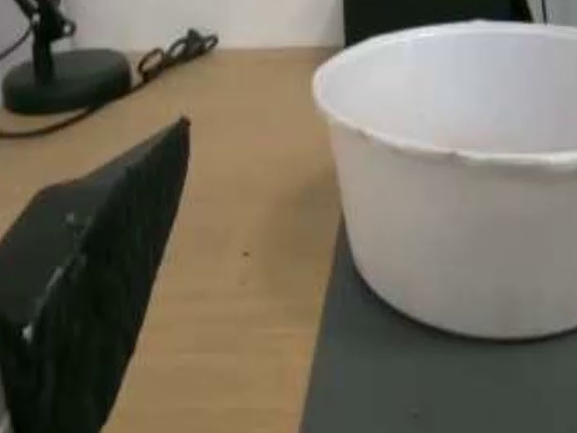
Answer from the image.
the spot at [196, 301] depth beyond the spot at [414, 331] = 6 centimetres
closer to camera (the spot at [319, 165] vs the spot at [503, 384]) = the spot at [503, 384]
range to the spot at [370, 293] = 37 centimetres
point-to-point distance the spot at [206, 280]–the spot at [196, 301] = 2 centimetres
